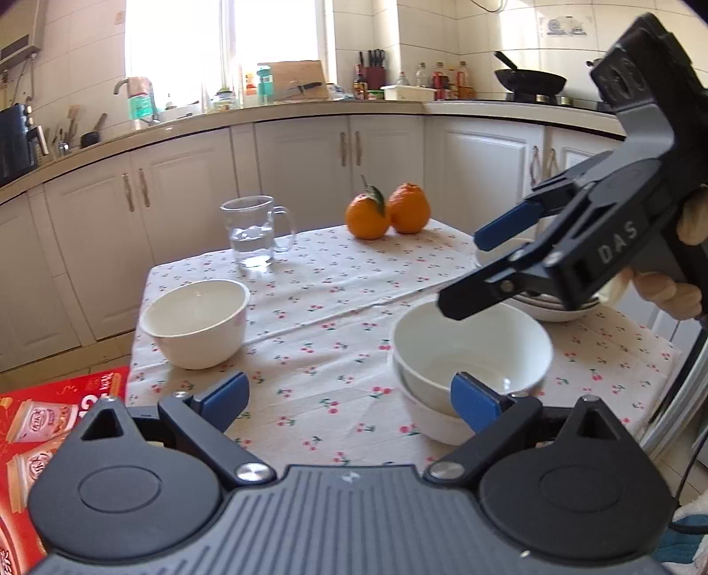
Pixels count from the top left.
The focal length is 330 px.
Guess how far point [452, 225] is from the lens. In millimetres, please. approximately 1395 mm
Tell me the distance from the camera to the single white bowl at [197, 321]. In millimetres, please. approximately 324 mm
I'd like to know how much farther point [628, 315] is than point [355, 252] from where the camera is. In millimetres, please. approximately 214 mm
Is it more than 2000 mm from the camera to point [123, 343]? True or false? false
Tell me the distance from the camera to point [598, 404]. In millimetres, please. approximately 74 mm
